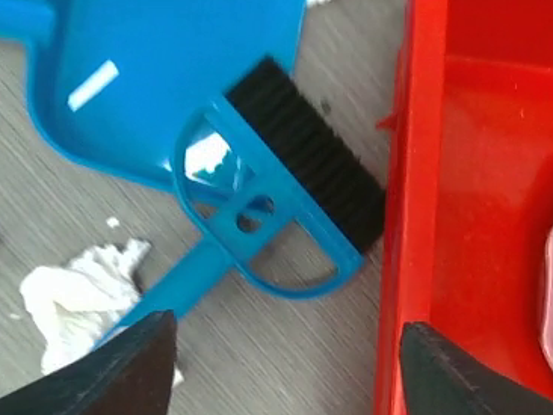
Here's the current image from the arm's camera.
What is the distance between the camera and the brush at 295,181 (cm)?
27.8 cm
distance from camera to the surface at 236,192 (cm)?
28.0 cm
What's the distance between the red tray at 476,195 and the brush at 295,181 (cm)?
9.5 cm
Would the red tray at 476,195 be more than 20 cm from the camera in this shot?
yes
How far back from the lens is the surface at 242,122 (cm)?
27.6 cm
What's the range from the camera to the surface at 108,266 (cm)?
26.7 cm
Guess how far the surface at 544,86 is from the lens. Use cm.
30.3 cm
